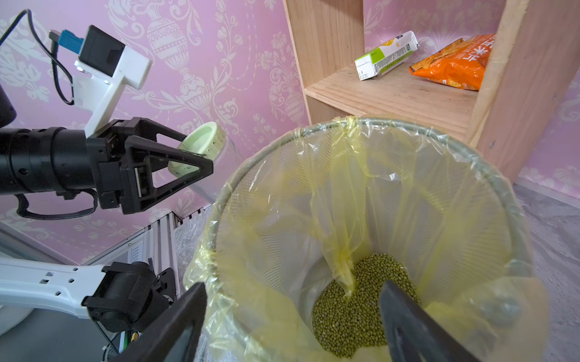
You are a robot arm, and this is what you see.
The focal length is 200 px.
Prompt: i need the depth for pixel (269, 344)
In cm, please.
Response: 11.4 centimeters.

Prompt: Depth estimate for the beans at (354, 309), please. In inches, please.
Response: 12.4 inches.

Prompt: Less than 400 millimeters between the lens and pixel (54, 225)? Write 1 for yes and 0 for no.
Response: 0

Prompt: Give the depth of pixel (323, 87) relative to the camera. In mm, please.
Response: 491 millimeters.

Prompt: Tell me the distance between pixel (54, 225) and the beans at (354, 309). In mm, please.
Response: 752 millimeters.

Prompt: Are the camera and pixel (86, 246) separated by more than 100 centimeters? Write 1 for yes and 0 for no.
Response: 0

